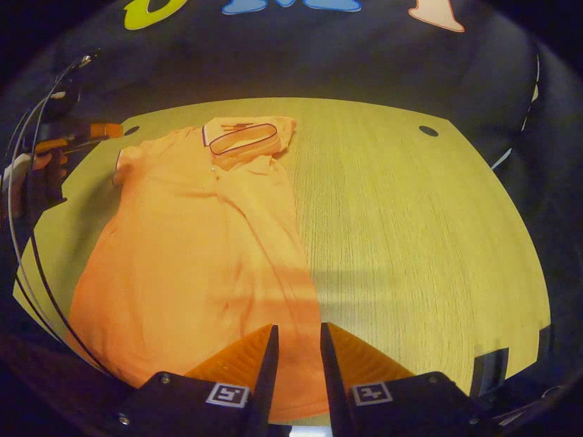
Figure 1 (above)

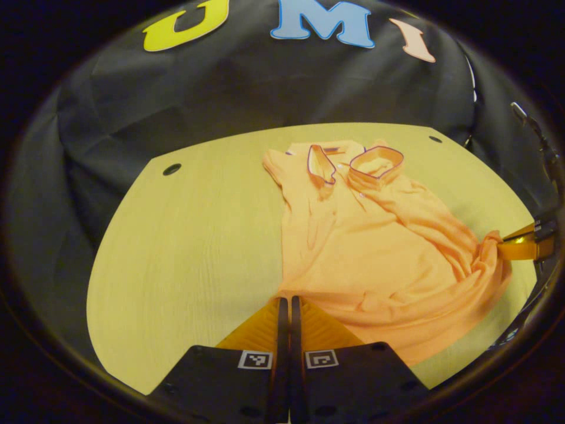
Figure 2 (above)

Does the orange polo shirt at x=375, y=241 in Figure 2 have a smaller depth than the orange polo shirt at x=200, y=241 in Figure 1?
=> Yes.
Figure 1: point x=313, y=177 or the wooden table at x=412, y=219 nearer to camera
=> The wooden table at x=412, y=219.
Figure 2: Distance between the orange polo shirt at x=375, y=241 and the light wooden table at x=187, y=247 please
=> 269 millimetres.
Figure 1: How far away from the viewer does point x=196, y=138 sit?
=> 431 millimetres.
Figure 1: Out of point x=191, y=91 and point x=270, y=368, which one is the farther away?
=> Point x=191, y=91.
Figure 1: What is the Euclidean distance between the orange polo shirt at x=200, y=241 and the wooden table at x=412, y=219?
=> 285 millimetres.
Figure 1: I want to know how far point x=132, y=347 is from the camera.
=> 179 millimetres.
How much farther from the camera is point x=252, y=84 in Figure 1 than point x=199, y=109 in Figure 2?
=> 87 millimetres.
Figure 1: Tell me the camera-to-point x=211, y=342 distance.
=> 192 millimetres.
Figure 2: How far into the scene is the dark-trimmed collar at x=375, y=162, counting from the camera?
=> 320 millimetres.
